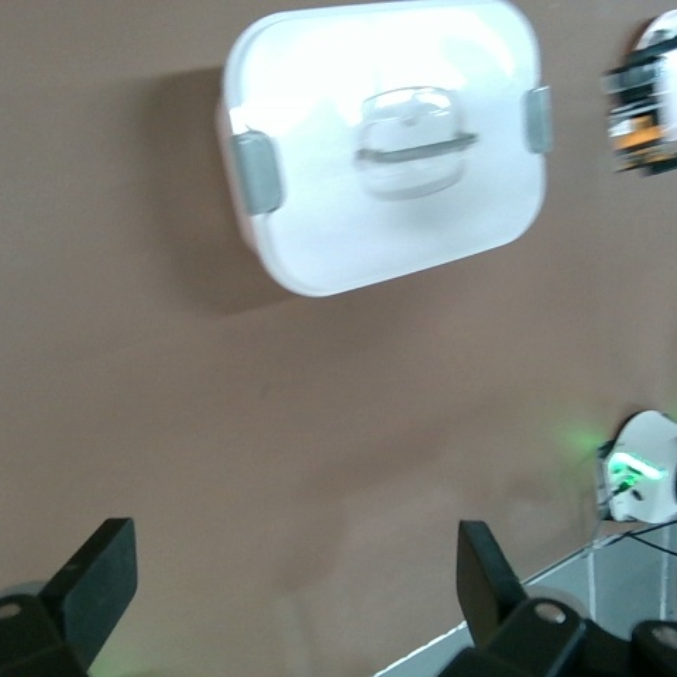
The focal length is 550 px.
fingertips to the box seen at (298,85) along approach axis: 0.32 m
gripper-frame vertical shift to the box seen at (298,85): up 0.25 m
